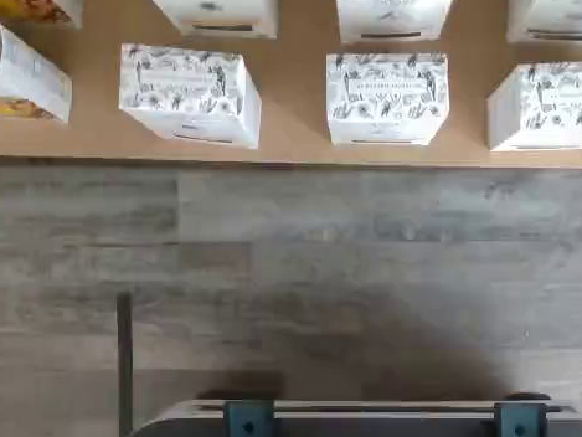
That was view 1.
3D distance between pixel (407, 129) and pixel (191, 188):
325mm.
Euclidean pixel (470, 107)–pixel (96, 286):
537mm.
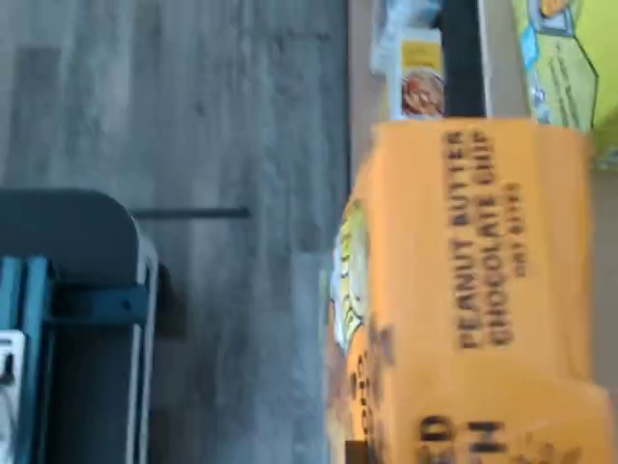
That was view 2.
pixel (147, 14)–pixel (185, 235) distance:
441mm.
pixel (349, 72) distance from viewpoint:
1025mm.
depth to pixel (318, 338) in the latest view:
951mm.
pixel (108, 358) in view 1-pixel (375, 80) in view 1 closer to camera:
Pixel (375, 80) in view 1.
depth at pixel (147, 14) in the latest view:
1107mm.
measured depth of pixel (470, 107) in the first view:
915mm.
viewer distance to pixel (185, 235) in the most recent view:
994mm.
